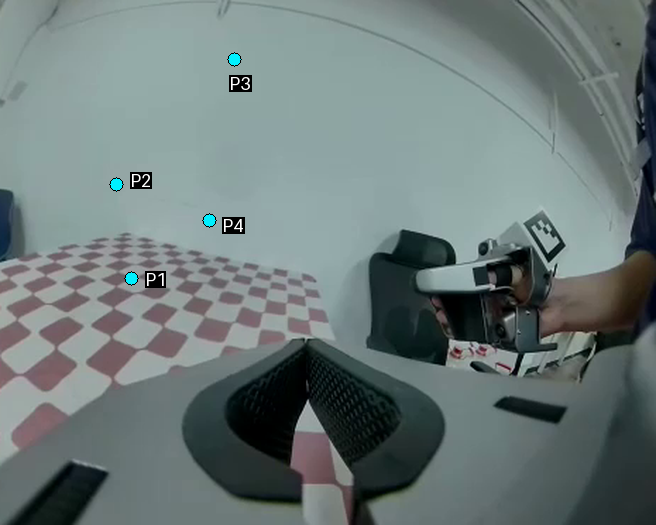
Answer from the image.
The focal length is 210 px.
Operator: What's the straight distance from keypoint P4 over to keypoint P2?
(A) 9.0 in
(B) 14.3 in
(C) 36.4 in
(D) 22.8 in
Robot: D
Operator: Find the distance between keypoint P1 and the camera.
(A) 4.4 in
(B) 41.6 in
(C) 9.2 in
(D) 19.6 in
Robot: D
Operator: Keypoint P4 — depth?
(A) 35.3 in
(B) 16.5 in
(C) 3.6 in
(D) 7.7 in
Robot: A
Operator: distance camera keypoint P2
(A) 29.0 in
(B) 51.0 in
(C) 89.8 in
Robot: A
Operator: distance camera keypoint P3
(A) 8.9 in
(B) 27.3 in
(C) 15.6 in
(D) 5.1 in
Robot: B
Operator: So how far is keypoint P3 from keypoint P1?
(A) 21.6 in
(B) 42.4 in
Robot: B
